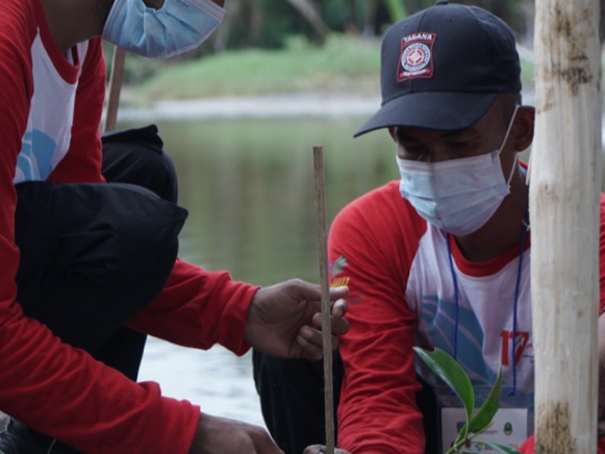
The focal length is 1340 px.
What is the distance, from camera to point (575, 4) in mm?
1792

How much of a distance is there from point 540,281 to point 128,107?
21.5 meters

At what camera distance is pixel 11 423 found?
9.68ft

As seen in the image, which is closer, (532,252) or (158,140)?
(532,252)

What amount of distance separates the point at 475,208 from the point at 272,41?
28.6m

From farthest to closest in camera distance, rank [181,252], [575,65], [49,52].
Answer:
[181,252] → [49,52] → [575,65]

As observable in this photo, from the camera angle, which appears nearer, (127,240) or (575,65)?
(575,65)

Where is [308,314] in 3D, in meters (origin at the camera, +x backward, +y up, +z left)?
(-2.71, -0.18, -0.01)

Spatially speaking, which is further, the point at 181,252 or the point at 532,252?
the point at 181,252

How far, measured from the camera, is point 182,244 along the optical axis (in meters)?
7.19

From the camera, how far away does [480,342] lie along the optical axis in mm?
2729

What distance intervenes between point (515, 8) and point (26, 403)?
24.6 metres

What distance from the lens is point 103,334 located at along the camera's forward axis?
2.65m

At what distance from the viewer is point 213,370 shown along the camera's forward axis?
15.9 feet

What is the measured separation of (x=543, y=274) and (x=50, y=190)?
108 cm

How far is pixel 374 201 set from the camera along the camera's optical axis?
9.48ft

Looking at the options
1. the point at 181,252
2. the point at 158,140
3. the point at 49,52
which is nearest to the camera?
the point at 49,52

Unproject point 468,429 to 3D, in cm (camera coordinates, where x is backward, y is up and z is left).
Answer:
(-212, -32, -26)

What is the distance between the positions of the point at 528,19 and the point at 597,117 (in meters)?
23.8

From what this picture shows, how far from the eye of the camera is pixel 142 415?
2.27 m

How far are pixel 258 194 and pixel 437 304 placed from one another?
721 centimetres

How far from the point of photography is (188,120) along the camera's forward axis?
67.8 ft

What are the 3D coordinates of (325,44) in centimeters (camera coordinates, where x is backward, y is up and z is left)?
(-2889, 392, -48)
